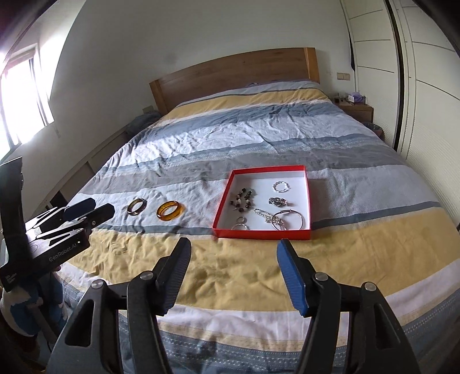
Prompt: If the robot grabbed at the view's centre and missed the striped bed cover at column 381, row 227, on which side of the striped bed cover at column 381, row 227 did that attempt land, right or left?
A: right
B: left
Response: B

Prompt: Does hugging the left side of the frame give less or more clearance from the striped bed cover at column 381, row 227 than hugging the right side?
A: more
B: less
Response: A

